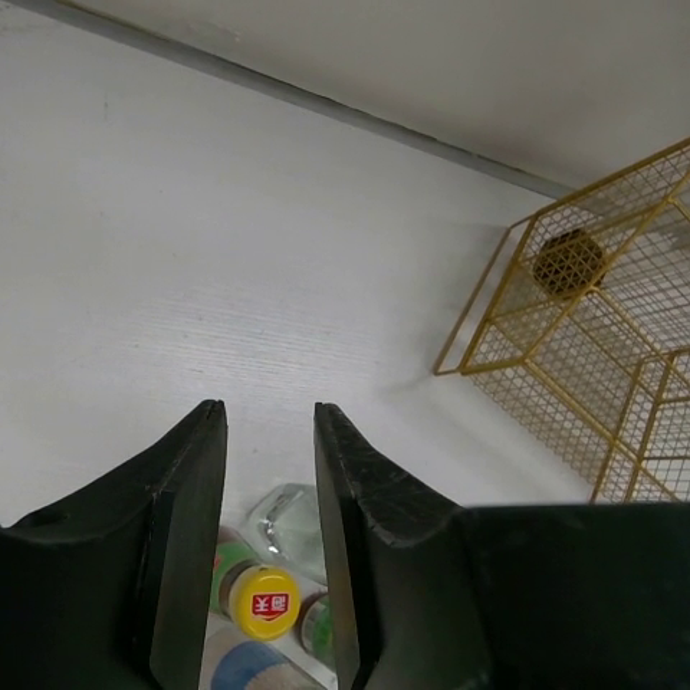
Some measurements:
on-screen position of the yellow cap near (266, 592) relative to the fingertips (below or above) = below
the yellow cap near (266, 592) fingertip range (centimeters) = 14.7
